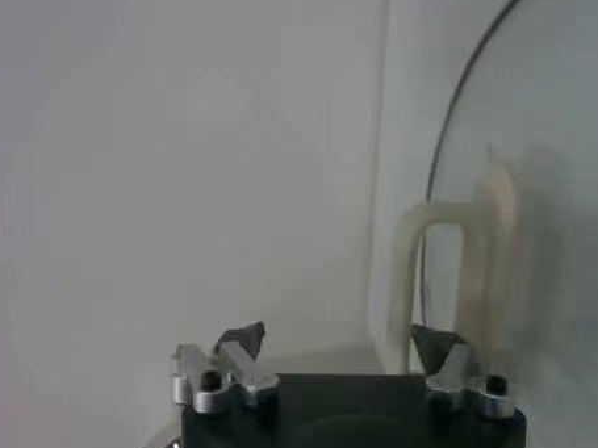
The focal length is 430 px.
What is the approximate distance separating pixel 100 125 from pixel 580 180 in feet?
1.45

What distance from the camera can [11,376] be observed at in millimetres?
543

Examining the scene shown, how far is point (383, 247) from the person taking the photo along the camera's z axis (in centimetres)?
44.7

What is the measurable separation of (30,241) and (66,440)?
0.915ft

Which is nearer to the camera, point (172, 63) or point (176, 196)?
point (172, 63)

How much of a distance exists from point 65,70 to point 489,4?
1.313ft

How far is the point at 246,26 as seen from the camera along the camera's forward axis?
0.43 meters

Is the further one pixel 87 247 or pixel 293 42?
pixel 87 247

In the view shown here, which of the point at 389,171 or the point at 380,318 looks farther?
the point at 380,318

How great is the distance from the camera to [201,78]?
17.65 inches

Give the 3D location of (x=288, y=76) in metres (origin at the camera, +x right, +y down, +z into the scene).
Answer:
(-0.010, -0.152, 0.450)

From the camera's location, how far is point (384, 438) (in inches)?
5.15

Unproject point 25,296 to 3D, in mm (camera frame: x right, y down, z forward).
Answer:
(-313, 83, 512)

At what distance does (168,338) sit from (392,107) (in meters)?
0.38

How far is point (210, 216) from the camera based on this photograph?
492 mm

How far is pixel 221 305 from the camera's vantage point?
526 millimetres

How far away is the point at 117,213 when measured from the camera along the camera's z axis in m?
0.49
